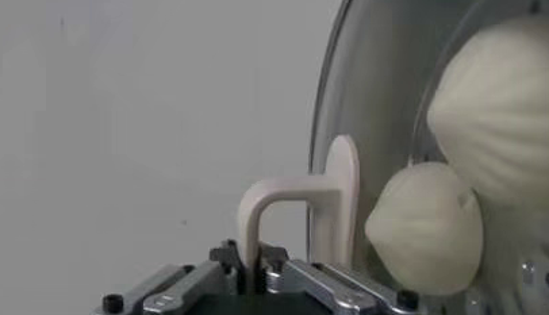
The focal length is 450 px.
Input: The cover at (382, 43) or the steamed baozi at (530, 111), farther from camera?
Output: cover
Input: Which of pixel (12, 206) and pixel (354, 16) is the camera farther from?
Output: pixel (12, 206)
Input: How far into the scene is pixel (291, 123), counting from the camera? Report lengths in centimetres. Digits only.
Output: 52.0
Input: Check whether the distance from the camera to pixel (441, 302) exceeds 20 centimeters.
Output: yes
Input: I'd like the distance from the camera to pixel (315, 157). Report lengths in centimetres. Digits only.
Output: 32.1
